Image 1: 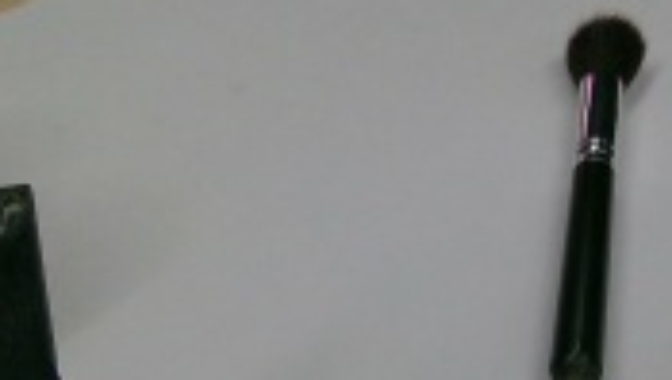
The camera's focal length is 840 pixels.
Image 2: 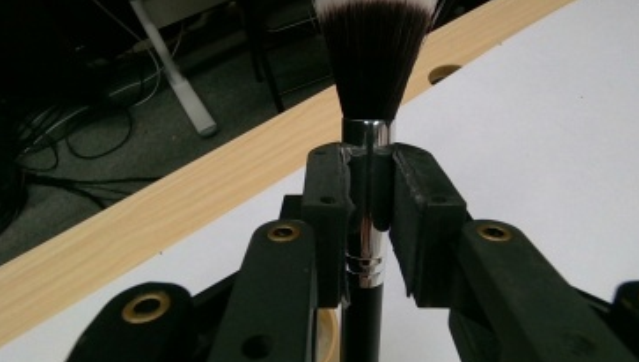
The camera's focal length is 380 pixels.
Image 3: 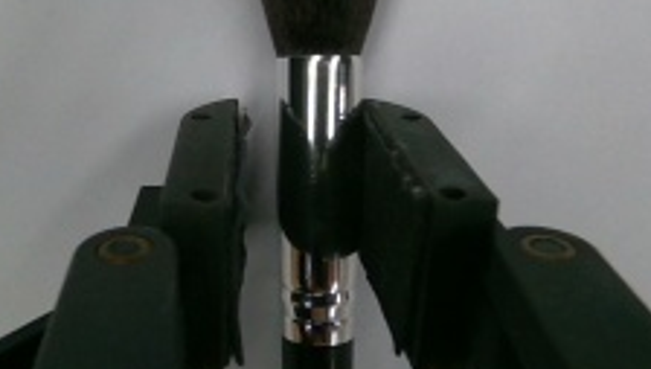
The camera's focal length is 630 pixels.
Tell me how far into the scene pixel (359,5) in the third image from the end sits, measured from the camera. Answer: About 13.2 inches.
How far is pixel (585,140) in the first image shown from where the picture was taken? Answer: About 9.2 inches.
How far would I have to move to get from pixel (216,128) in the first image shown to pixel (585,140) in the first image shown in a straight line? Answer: Around 4.6 inches.
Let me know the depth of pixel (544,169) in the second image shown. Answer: I'd say 11.7 inches.
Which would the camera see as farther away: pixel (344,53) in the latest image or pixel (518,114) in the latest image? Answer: Pixel (518,114) in the latest image is further away.
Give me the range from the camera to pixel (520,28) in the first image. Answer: Pixel (520,28) in the first image sits about 12.1 inches away.
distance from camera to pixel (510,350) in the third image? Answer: I'd say 2.7 inches.
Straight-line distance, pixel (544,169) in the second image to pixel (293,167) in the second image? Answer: ~8.8 inches
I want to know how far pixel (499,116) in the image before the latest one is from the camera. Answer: Looks like 13.4 inches.
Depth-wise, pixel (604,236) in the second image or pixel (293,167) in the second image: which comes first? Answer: pixel (604,236) in the second image
